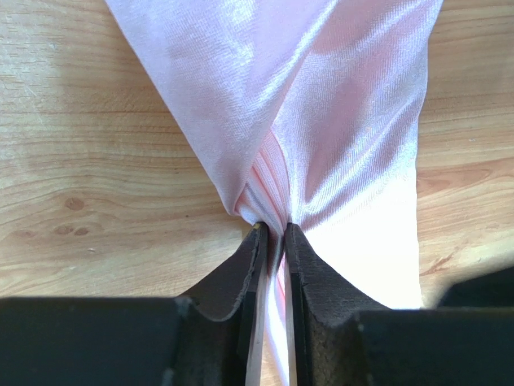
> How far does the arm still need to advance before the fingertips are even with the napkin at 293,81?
2.6 centimeters more.
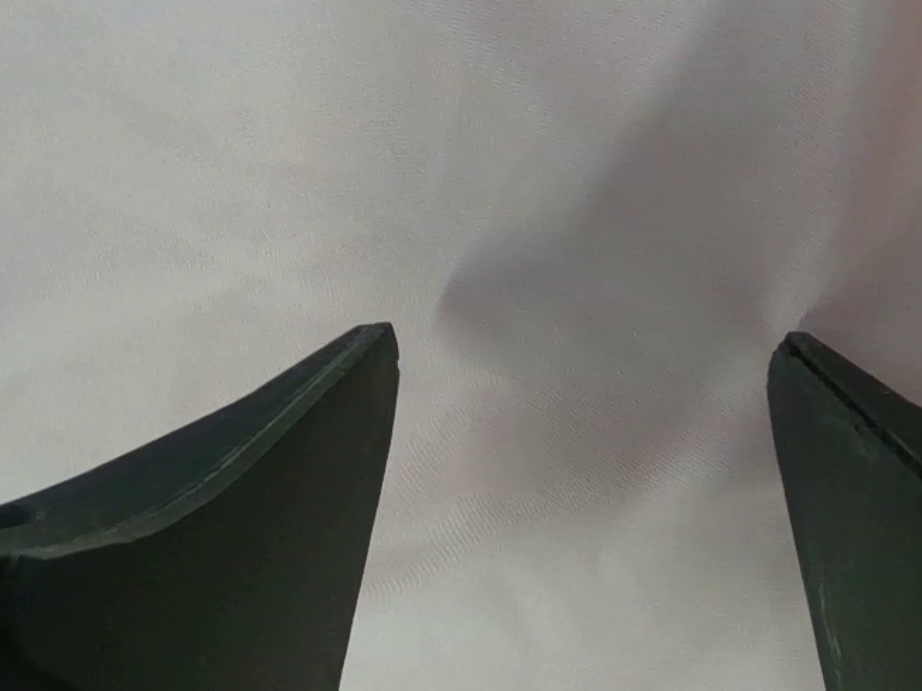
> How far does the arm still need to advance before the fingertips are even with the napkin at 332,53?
4.4 centimeters more.
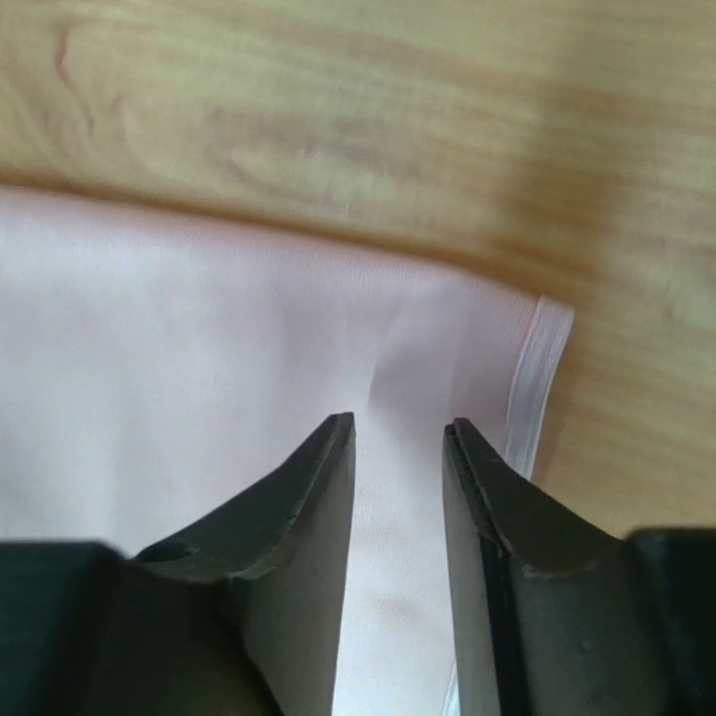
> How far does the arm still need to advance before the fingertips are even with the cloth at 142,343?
3.2 centimeters more.
